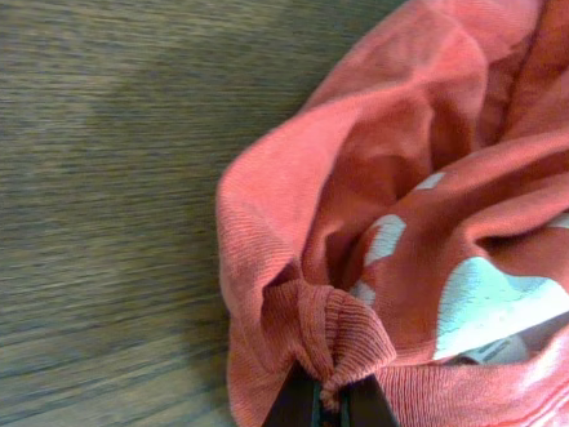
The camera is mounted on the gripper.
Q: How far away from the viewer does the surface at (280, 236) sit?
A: 11.0 cm.
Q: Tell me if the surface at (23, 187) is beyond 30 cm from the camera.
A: No.
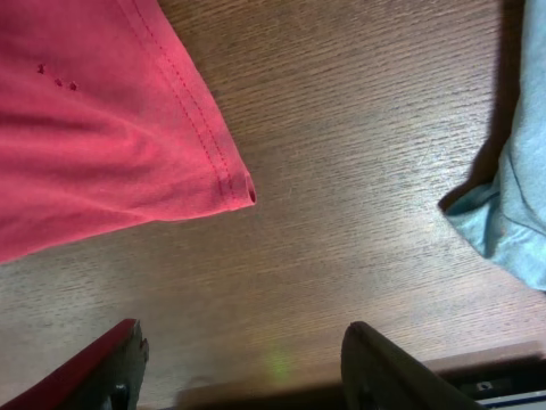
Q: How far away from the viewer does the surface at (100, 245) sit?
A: 21.0 cm.
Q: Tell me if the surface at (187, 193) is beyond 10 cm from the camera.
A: Yes.
